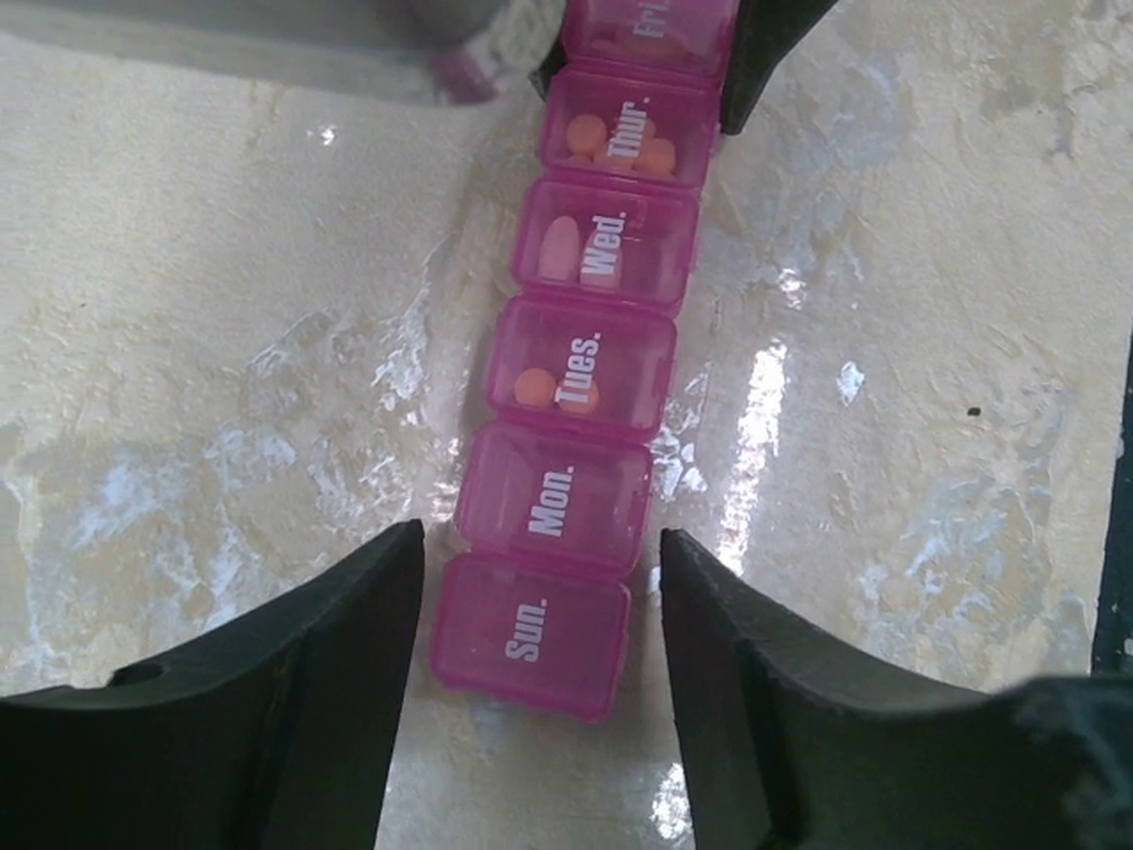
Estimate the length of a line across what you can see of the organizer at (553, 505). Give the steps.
Physical size ~ 4.0 cm
Opposite edges: (495, 330), (673, 362)
Size in pixels = sqrt((673 - 495)**2 + (362 - 330)**2) = 181 px
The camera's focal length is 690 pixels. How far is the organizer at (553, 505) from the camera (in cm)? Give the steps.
Depth = focal length * physical size / size in pixels = 690 * 4.0 / 181 = 15.2 cm
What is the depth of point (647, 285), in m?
0.152
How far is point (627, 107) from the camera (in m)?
0.159
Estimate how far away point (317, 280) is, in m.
0.174
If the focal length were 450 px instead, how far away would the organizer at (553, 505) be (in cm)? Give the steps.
Depth = focal length * physical size / size in pixels = 450 * 4.0 / 181 = 9.9 cm
